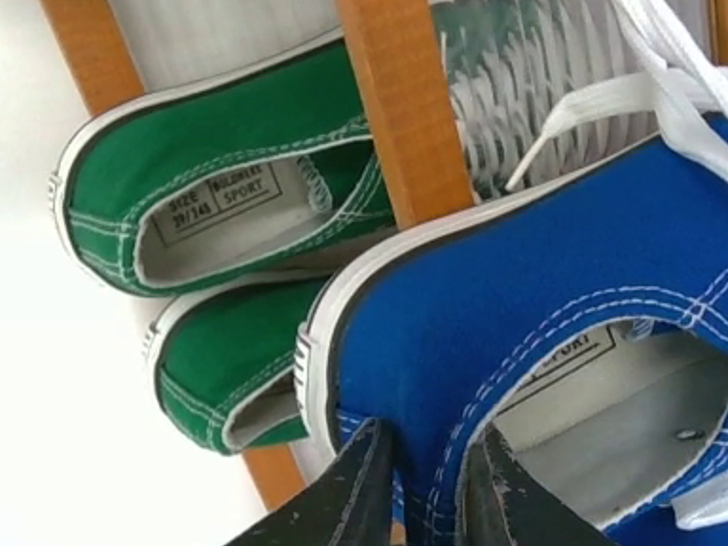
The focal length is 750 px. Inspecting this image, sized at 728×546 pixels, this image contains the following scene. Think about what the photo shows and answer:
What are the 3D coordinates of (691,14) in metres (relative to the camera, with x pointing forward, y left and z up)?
(0.224, -0.100, 0.079)

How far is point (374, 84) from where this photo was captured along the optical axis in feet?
0.580

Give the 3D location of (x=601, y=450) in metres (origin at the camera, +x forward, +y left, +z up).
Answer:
(0.163, -0.055, -0.041)

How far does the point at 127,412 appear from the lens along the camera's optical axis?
324 millimetres

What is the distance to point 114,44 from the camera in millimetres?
276

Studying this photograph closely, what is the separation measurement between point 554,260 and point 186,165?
129mm

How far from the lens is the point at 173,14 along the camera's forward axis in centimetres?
29.8

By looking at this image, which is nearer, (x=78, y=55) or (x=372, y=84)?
(x=372, y=84)

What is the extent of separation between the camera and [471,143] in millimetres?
192

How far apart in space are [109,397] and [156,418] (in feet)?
0.074

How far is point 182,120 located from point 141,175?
0.100 feet

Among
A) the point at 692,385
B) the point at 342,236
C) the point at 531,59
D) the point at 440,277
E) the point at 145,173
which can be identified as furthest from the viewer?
the point at 342,236

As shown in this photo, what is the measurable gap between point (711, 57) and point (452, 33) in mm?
98

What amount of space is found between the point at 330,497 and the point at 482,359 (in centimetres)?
4.4

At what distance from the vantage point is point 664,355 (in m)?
0.176

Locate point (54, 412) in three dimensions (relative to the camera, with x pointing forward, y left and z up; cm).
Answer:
(31.1, 12.4, -5.7)

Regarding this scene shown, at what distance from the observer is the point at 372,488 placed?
0.102 meters

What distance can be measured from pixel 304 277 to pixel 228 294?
29 millimetres

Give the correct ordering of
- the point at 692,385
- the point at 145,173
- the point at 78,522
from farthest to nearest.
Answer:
the point at 78,522
the point at 145,173
the point at 692,385

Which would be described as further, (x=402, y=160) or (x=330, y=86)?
(x=330, y=86)

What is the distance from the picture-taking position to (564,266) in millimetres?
144

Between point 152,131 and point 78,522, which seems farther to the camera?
point 78,522

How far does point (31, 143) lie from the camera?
11.38 inches
